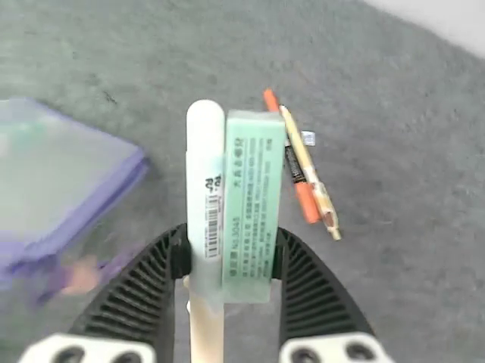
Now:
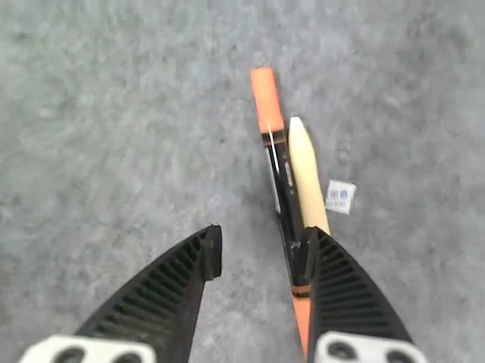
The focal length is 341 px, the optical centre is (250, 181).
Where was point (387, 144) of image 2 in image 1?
[324, 115]
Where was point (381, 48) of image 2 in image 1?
[312, 79]
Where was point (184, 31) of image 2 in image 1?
[234, 80]
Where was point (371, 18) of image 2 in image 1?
[306, 68]
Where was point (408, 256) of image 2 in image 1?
[346, 162]
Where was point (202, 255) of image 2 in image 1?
on the gripper
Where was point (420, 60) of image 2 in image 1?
[329, 81]
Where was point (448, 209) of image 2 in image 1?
[358, 140]
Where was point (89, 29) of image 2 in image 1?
[198, 83]
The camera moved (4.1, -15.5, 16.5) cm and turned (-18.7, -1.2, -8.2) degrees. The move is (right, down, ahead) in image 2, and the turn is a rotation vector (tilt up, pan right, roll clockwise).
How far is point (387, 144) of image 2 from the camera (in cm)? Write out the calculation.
In image 1: (324, 115)
Lens distortion: small
Without the rotation = (324, 115) rotated by (18.7, 1.2, 8.2) degrees = (360, 1)
Parallax in y = 1 - 144 = -143 px
Pixels from centre = 1 - 181 = -180 px
Depth = (focal length * move down - pixels from centre * move ahead) / parallax = (341 * (-15.5) - (-180) * 16.5) / (-143) = (-5285.5 - (-2970)) / (-143) = -2315.5 / (-143) = 16.2 cm
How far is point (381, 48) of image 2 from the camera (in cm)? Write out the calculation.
In image 1: (312, 79)
Lens distortion: small
Without the rotation = (312, 79) rotated by (18.7, 1.2, 8.2) degrees = (356, -48)
Parallax in y = -48 - 48 = -96 px
Pixels from centre = -48 - 181 = -229 px
Depth = (focal length * move down - pixels from centre * move ahead) / parallax = (341 * (-15.5) - (-229) * 16.5) / (-96) = (-5285.5 - (-3778.5)) / (-96) = -1507 / (-96) = 15.7 cm
